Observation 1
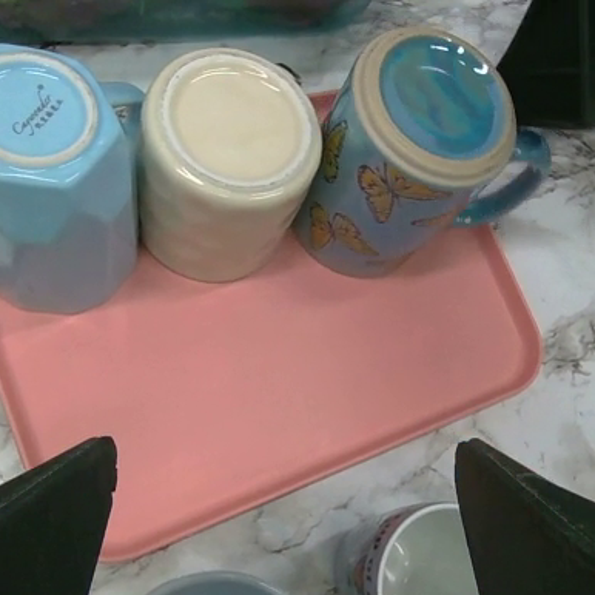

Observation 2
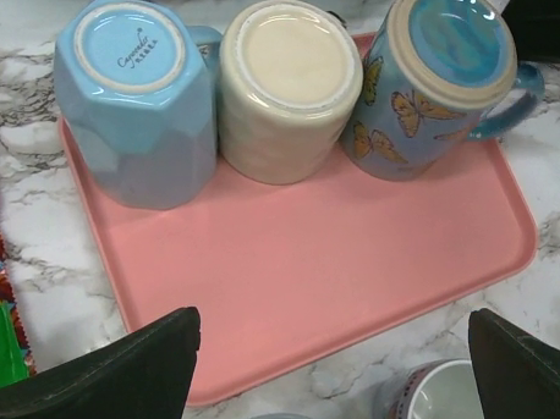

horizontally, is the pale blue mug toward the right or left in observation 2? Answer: left
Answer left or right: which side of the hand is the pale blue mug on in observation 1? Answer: left
